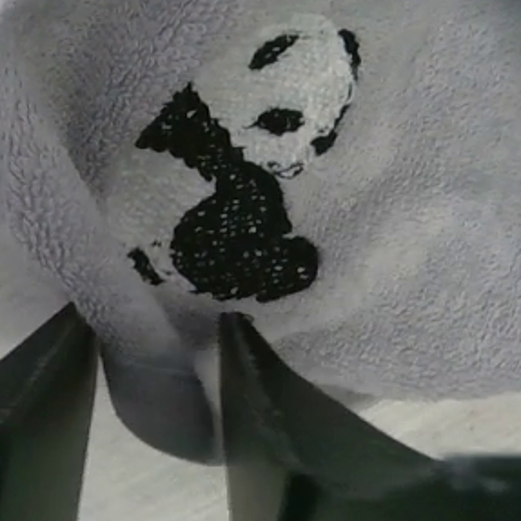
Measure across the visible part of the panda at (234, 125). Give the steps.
True size ≈ 5.2 cm
Opposite edges: (200, 295), (253, 33)
Apparent size = √((253 − 200)² + (295 − 33)²) = 267 px
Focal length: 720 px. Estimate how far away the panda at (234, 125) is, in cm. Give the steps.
Depth = focal length × true size ÷ apparent size = 720 × 5.2 ÷ 267 = 14.0 cm
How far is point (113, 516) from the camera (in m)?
0.182
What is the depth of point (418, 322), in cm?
15.3
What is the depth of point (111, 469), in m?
0.176
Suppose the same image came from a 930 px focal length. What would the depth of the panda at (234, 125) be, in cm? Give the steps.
Depth = focal length × true size ÷ apparent size = 930 × 5.2 ÷ 267 = 18.1 cm
